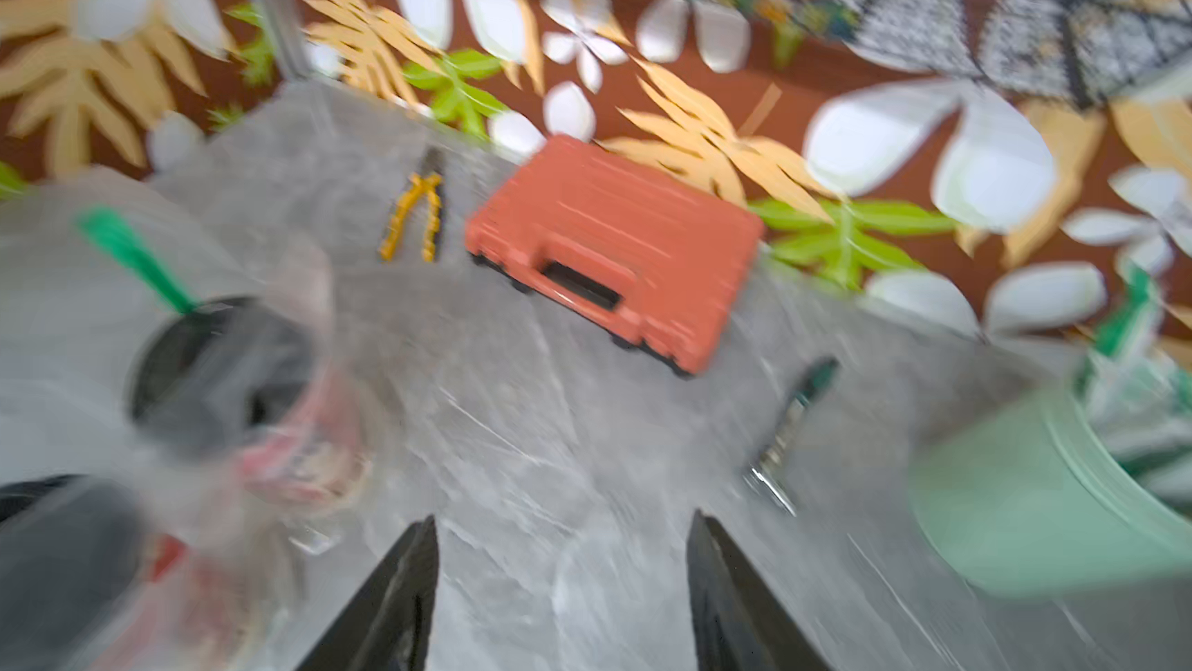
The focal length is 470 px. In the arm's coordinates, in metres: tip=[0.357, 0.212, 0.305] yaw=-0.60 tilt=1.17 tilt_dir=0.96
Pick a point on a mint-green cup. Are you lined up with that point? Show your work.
Mint-green cup: pixel (1031, 510)
Going straight down, the gripper lands at: (541, 660)
Gap right in the picture ~ 0.305 m
Gap up in the picture ~ 0.067 m
Picture right, in the arm's axes = (cos(yaw), sin(yaw)) = (cos(-0.60), sin(-0.60)) = (0.825, -0.565)
Picture up, in the arm's axes = (-sin(yaw), cos(yaw)) = (0.565, 0.825)
Move = gap right * picture right + gap up * picture up = 0.305 * (0.825, -0.565) + 0.067 * (0.565, 0.825) = (0.289, -0.117) m
New position = tip + move = (0.357, 0.212) + (0.289, -0.117) = (0.646, 0.095) m
Length of the move = sqrt(0.289**2 + (-0.117)**2) = 0.312 m
Lined up (within 0.02 m)? 0.312 >= 0.02, so no
